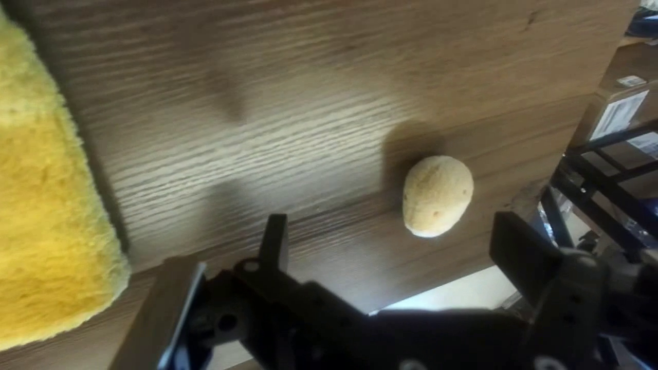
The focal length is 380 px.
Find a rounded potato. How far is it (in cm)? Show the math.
Location: (437, 198)
Edges: (402, 195), (472, 198)
Apparent size = √((472 − 402)² + (198 − 195)²) = 70 px
Actual size ≈ 4.0 cm
Depth = focal length × actual size / apparent size = 380 × 4.0 / 70 = 21.7 cm
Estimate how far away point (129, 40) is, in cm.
12.8
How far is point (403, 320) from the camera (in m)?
0.093
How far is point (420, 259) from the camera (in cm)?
30.8
